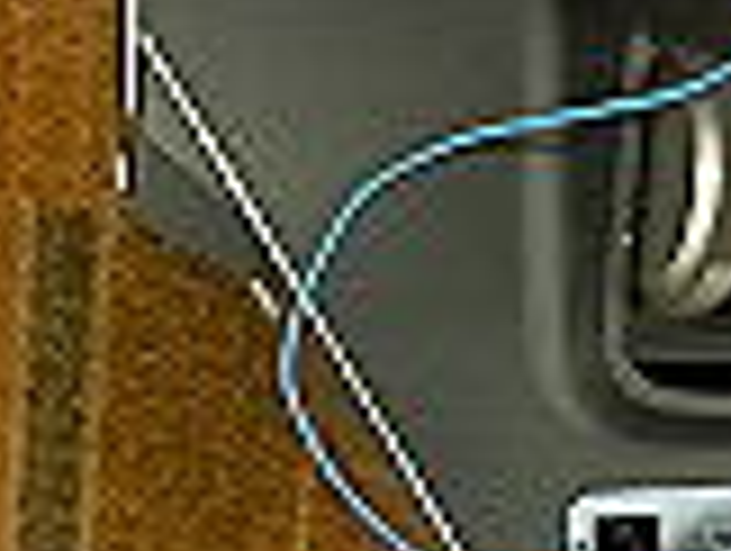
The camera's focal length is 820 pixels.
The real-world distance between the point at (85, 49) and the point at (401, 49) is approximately 0.367 m.
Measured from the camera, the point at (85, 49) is 0.670 m away.
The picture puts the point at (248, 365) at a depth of 0.702 m.
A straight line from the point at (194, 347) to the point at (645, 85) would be 0.452 m long.
